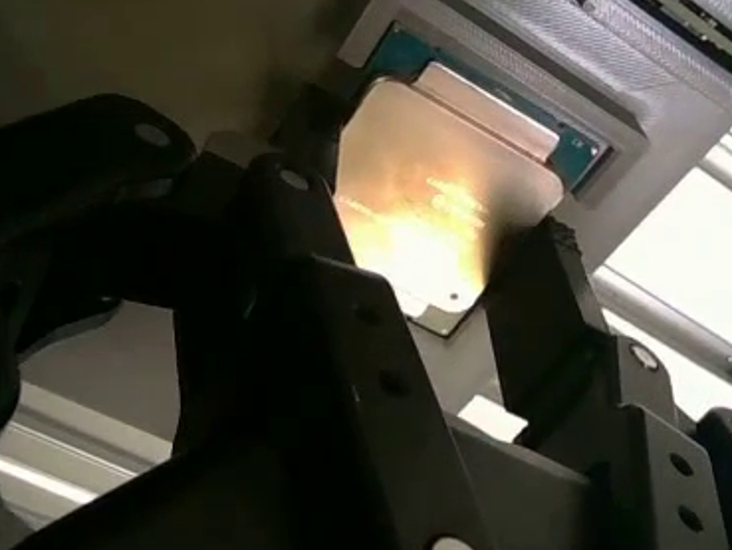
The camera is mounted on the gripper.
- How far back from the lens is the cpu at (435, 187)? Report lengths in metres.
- Its depth is about 0.144 metres.
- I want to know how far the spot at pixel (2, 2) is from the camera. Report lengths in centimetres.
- 14.0 centimetres, roughly.
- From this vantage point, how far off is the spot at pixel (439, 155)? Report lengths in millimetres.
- I'd estimate 140 millimetres.
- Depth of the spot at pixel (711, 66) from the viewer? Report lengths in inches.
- The camera is 4.7 inches from the spot at pixel (711, 66).
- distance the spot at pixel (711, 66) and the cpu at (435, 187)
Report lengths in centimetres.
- My estimate is 5.1 centimetres.
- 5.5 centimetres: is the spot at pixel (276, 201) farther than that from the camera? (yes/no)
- yes
